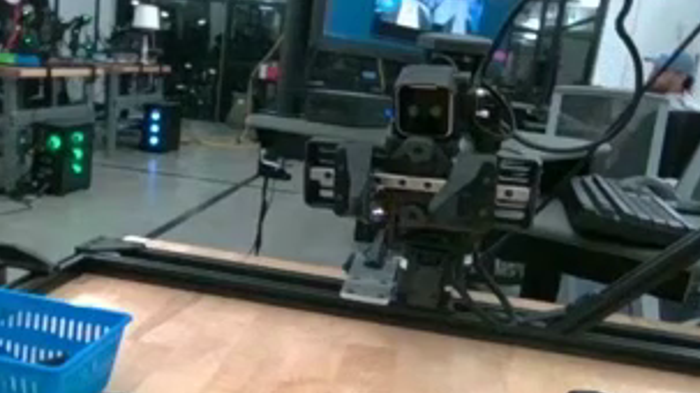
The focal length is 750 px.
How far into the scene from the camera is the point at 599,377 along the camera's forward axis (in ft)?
2.25

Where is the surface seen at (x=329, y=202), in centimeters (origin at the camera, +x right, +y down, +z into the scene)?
(-1.8, 0.6, 62.5)

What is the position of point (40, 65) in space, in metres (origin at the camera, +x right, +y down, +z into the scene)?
(-1.713, -0.723, 4.088)

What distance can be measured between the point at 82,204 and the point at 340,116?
10.121 feet

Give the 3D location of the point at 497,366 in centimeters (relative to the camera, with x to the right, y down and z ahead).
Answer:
(13.2, 15.3, 67.7)

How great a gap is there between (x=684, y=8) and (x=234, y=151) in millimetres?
2686

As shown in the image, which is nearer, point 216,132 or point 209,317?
point 209,317

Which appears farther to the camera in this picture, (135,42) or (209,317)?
(135,42)

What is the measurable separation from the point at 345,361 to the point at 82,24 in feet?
14.21

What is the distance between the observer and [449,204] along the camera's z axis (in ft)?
1.78

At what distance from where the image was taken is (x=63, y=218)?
3704 millimetres

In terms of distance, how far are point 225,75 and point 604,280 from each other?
4250mm

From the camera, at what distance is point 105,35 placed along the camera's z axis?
481.6cm

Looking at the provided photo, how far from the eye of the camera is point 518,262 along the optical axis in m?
1.04

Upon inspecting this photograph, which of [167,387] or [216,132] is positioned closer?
[167,387]

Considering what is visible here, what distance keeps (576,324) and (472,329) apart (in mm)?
101

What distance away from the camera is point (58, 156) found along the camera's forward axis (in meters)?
4.11

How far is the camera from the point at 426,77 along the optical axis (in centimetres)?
59.1

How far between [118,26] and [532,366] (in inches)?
183.00

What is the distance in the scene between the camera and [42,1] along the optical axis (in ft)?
14.38

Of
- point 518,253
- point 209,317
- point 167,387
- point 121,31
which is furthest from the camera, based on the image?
point 121,31

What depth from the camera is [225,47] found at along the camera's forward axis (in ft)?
16.20

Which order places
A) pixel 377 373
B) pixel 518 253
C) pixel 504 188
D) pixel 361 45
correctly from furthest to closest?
pixel 361 45, pixel 518 253, pixel 377 373, pixel 504 188
